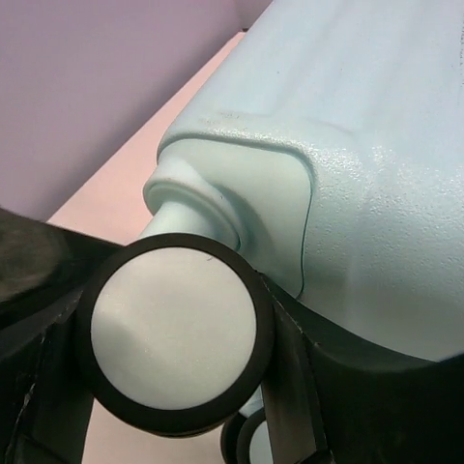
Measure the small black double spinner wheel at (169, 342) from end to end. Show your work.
Physical span ≈ 5.6 cm
Endpoints: (133, 426), (214, 241)
Span in pixels = √((214 - 133)² + (426 - 241)²) = 202 px
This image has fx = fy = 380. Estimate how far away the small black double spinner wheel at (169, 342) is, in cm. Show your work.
Distance = focal length × physical span / span in pixels = 380 × 5.6 / 202 = 10.5 cm
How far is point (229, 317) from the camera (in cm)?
11.0
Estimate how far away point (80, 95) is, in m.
0.556
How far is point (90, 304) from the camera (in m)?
0.114
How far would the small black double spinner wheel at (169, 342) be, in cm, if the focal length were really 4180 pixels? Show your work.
Distance = focal length × physical span / span in pixels = 4180 × 5.6 / 202 = 115.9 cm
